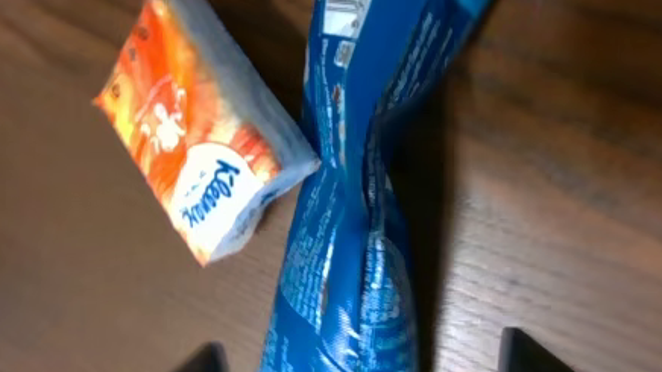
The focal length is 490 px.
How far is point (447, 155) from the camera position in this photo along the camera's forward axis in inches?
5.81

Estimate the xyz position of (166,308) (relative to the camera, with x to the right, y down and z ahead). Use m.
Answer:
(-0.070, 0.052, 0.211)

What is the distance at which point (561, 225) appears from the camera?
0.136 meters

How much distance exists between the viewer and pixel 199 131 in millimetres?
145

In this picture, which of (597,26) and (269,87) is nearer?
(597,26)

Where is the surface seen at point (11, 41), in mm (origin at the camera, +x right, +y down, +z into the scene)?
(-142, -64, 225)

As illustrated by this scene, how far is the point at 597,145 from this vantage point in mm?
129

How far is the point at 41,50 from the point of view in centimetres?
21.7

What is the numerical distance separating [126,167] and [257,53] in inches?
3.11

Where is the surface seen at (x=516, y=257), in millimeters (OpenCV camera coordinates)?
(55, 21, 143)

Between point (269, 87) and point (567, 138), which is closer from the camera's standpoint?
point (567, 138)

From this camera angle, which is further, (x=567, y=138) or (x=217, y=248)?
(x=217, y=248)

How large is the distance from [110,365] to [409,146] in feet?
0.598

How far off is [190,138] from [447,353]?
105 millimetres

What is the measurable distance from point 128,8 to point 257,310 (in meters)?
0.125

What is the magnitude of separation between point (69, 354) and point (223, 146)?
6.96 inches

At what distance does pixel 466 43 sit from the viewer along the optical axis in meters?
0.140

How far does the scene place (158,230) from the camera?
0.673 ft

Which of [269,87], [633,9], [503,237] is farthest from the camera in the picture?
[269,87]

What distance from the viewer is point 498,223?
0.144 m

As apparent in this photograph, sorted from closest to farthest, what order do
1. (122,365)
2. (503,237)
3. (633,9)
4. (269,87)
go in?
(633,9), (503,237), (269,87), (122,365)

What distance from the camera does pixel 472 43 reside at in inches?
5.48

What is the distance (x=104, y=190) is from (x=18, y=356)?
12.7 cm
